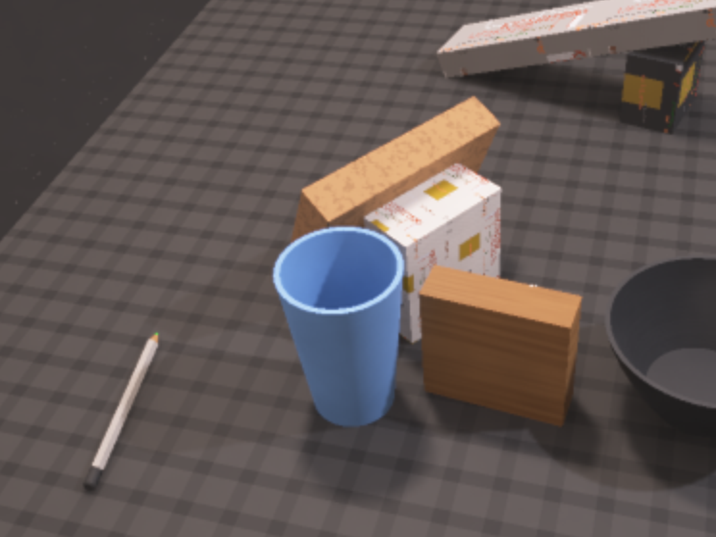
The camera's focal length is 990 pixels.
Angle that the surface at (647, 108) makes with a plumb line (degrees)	0 deg
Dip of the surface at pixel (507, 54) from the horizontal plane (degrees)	90 deg
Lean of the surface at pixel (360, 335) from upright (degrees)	6 deg
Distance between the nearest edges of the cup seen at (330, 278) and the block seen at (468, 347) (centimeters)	1.0 cm
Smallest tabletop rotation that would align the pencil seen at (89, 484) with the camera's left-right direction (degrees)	80 deg
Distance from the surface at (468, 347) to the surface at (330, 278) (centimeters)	8.8 cm
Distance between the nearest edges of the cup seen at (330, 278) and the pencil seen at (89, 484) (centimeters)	10.7 cm
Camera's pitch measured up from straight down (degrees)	49 deg
